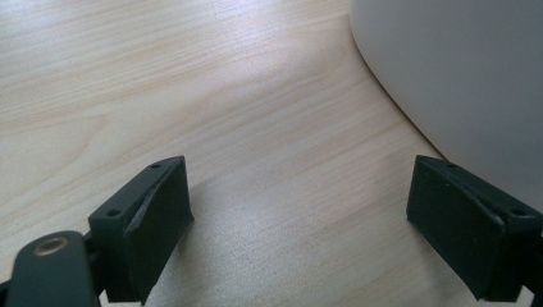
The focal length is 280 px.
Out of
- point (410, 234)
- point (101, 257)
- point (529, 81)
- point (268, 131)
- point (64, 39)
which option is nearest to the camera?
point (101, 257)

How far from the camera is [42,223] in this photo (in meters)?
0.113

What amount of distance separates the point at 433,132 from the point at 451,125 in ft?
0.041

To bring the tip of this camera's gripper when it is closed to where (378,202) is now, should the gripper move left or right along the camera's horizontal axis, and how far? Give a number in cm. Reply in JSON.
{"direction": "right", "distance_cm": 3.7}

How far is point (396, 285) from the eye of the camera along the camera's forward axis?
0.105 m

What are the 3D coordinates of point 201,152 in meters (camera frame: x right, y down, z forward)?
(-0.032, 0.000, 0.128)

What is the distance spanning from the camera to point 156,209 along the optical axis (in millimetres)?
74

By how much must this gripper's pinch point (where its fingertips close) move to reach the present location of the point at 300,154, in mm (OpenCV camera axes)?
(4, -7, 16)

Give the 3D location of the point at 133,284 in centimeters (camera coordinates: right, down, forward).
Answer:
(-3.2, 3.1, 6.4)

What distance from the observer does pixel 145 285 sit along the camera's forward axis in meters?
0.068

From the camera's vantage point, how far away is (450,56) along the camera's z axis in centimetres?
9.8

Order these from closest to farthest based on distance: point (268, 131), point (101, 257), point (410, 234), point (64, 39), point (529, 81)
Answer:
point (101, 257), point (529, 81), point (410, 234), point (268, 131), point (64, 39)

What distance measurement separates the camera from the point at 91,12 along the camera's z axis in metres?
0.166

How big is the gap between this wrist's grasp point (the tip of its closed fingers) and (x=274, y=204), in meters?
0.017

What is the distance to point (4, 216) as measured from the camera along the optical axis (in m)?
0.114

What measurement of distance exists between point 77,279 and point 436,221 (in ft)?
0.300

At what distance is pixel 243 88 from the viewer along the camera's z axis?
144mm

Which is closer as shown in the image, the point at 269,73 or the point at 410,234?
the point at 410,234

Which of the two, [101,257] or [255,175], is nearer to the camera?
[101,257]

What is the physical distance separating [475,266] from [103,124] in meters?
0.153

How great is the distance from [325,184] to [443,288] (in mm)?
55

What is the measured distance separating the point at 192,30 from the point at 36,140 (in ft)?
0.317

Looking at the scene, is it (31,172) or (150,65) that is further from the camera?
(150,65)

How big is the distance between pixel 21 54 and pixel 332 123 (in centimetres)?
17.3

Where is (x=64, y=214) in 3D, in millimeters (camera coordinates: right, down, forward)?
(-86, 25, 115)

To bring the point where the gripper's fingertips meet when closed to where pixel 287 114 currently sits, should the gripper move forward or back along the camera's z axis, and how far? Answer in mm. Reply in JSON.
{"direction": "forward", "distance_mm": 25}

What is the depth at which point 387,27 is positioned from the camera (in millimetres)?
134
